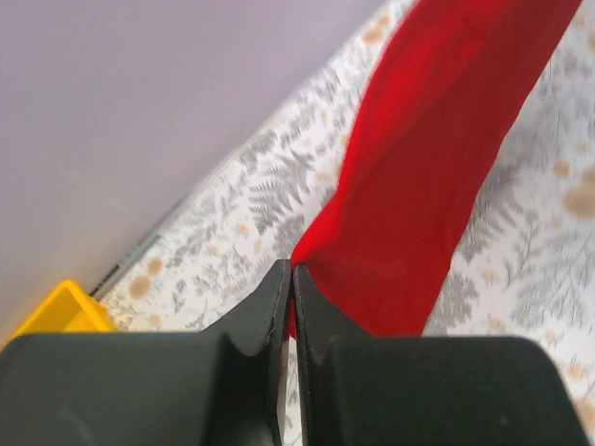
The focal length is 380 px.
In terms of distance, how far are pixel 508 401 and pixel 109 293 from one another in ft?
2.25

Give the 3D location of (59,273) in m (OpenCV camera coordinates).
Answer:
(-0.367, 0.078, 0.570)

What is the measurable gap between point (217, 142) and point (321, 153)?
0.594 ft

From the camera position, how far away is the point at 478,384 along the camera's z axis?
30mm

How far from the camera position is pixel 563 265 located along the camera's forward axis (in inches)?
18.07

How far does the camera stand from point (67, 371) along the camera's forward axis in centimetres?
3.1

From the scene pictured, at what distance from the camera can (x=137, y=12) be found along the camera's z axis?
0.44 meters

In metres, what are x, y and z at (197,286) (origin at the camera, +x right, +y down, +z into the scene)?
(-0.155, 0.099, 0.582)

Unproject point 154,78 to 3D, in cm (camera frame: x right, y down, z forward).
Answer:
(-19.2, -19.4, 50.1)

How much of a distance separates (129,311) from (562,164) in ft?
2.21

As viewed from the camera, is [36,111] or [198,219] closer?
[36,111]

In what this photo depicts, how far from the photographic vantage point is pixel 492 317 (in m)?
0.46

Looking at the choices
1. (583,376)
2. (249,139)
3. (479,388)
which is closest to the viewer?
(479,388)

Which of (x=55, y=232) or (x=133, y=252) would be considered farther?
(x=133, y=252)

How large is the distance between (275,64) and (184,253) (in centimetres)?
35.3

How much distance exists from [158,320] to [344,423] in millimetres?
604

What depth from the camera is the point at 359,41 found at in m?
0.70

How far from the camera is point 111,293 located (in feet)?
2.03

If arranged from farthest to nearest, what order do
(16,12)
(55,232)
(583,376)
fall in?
(55,232)
(583,376)
(16,12)

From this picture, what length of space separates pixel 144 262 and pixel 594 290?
0.64 metres

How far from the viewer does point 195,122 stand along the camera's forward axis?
59.2 centimetres

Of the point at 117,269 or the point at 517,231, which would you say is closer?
the point at 517,231

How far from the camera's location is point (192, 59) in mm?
525
